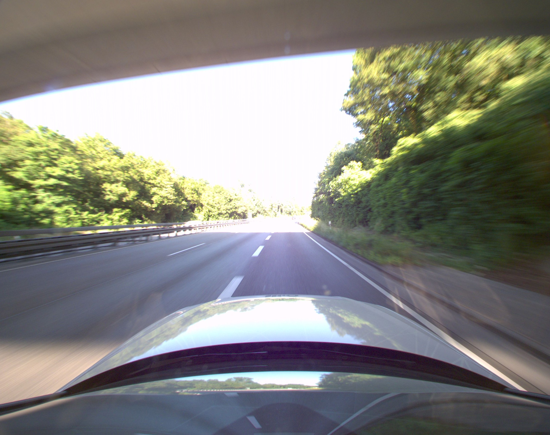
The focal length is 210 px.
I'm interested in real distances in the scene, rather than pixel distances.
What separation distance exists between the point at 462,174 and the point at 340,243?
538 cm

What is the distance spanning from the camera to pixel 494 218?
19.3ft

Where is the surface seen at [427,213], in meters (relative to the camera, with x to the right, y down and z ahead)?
(6.12, -0.11, 8.46)

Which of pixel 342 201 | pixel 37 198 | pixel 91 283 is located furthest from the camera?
pixel 37 198

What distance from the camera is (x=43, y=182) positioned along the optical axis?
938 inches

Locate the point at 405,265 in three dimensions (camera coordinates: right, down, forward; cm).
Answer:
(350, 135, 569)

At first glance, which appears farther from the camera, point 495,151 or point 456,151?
point 456,151

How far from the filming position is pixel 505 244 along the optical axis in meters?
5.63

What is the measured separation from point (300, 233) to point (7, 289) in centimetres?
1702

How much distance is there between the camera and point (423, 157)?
9.80 metres

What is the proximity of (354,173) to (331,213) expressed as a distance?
865cm

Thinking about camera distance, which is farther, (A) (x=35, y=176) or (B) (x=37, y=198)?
(B) (x=37, y=198)

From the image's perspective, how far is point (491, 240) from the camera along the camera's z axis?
5.70 m

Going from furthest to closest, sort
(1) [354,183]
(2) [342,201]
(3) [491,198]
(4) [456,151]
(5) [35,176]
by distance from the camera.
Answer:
1. (5) [35,176]
2. (2) [342,201]
3. (1) [354,183]
4. (4) [456,151]
5. (3) [491,198]

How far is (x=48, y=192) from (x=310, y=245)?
36784 mm

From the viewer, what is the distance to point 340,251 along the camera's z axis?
917 cm

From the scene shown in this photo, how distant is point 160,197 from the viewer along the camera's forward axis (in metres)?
41.9

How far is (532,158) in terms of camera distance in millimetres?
5275

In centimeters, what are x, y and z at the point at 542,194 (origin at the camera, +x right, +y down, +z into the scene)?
(654, -54, 512)

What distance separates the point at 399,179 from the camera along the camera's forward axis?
1075 cm

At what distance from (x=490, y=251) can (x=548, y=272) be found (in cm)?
113

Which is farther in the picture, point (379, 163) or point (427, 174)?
point (379, 163)

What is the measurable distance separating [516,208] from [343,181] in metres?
15.4
